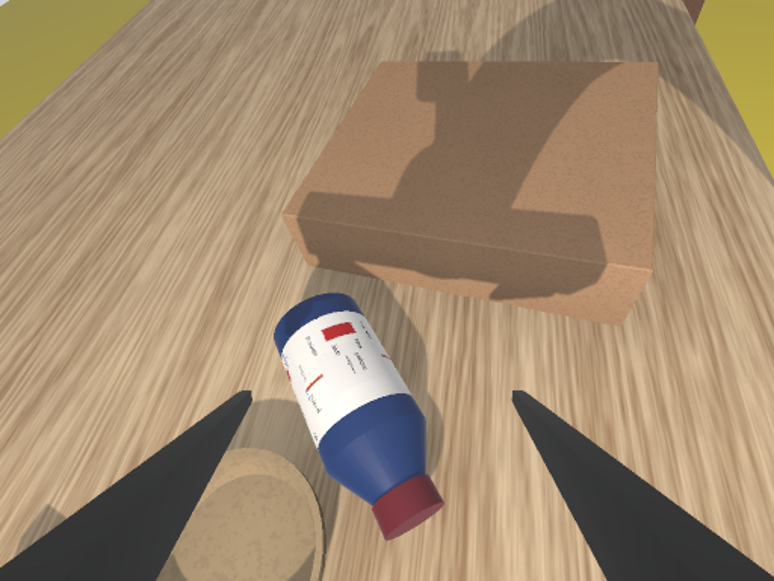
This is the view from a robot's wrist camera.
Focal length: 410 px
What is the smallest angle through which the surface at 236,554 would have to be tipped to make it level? 0°
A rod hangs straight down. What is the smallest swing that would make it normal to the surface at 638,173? 0°
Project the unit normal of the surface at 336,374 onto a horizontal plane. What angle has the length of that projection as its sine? 2°
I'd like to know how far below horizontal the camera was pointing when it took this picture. 54°
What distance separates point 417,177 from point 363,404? 15 centimeters
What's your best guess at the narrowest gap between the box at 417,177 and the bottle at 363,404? 4 centimeters
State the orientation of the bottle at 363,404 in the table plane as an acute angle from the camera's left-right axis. 62°
